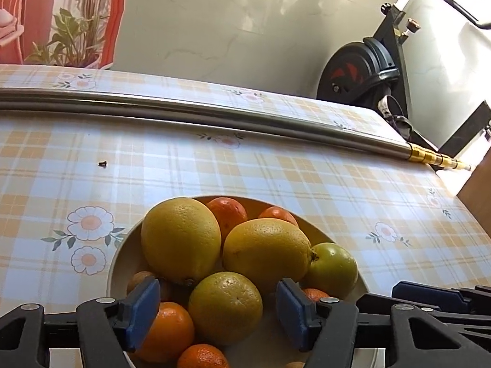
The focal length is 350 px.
Q: Teleop here, how wide is the yellow-green citrus at pixel (224, 308) so I can set the jaws (centimetres)? Roughly is fine.
A: 4 centimetres
Q: Give the depth of the yellow-green citrus at pixel (224, 308) relative to the camera. (in centimetres) Roughly is fine.
A: 19 centimetres
